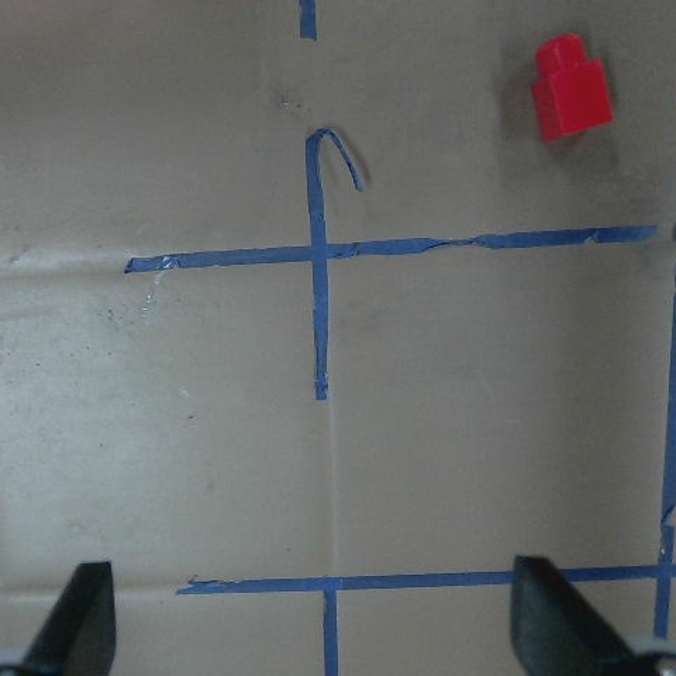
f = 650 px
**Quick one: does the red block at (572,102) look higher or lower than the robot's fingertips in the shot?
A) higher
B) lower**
A)

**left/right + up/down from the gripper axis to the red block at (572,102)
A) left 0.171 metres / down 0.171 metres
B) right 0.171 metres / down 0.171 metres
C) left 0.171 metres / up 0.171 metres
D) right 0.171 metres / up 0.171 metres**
D)

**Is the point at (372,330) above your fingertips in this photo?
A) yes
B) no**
A)

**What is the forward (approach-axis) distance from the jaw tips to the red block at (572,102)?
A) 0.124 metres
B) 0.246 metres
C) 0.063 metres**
B)

